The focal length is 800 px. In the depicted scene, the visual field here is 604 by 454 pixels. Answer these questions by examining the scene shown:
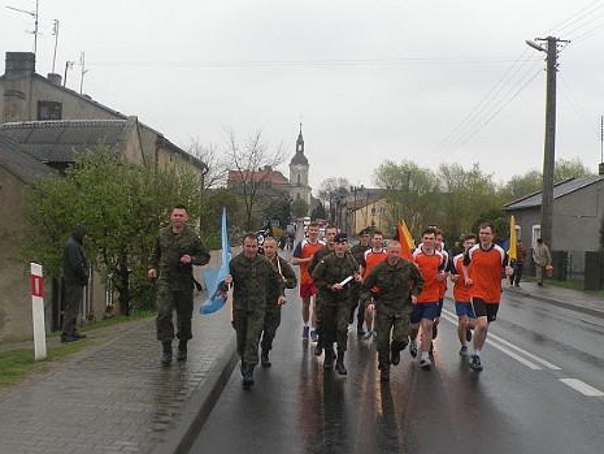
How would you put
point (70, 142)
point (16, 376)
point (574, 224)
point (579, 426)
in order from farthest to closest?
point (574, 224) → point (70, 142) → point (16, 376) → point (579, 426)

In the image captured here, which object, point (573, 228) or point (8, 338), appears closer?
point (8, 338)

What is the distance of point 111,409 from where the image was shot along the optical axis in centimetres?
695

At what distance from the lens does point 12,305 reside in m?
20.0

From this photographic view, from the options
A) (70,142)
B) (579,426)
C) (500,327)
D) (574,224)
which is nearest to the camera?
(579,426)

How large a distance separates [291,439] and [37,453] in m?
2.01

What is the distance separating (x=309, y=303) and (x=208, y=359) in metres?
3.06

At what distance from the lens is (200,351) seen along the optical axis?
10.6 metres

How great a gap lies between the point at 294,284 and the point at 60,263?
31.4 ft

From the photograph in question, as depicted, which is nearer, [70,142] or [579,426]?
[579,426]

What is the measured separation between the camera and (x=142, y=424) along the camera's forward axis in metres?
6.44

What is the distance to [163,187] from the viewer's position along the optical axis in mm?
17686

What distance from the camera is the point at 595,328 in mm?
15683

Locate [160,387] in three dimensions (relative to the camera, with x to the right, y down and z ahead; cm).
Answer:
(-141, 159, 804)

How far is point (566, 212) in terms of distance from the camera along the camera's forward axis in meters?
38.4

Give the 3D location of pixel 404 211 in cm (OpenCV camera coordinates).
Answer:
(827, -126, 6416)

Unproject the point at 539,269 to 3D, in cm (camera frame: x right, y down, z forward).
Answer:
(845, 152, 2804)

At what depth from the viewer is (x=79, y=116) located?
3764 cm

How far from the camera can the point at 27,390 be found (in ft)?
25.3

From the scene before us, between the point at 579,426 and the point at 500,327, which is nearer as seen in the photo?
the point at 579,426

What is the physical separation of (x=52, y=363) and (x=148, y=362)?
1088mm

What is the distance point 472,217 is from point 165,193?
42.1m

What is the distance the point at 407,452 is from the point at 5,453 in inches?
114
